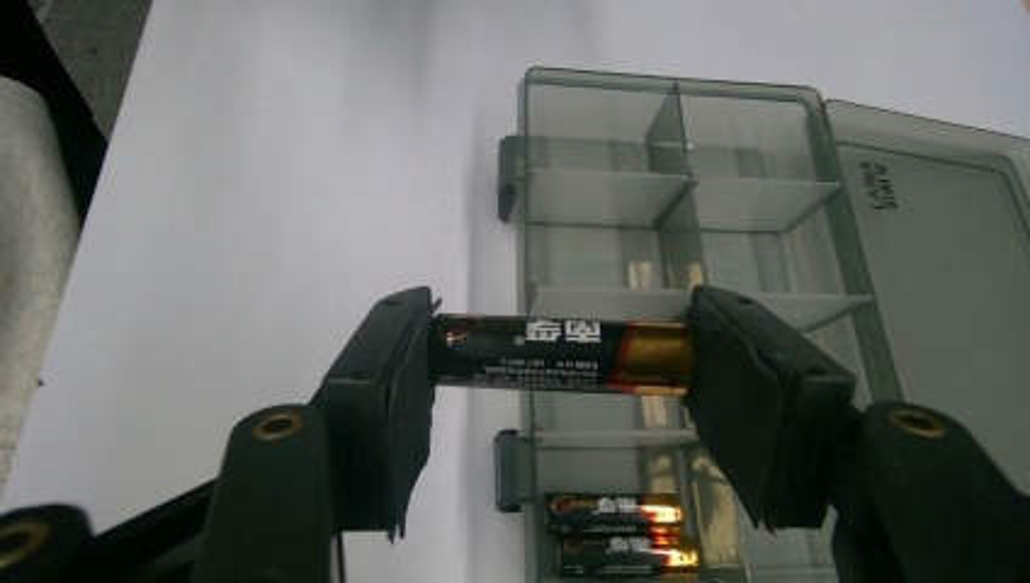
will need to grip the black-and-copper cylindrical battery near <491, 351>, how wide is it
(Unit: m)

0.011 m

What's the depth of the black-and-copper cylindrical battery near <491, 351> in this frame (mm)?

85 mm

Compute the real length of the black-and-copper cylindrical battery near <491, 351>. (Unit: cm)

4.2 cm

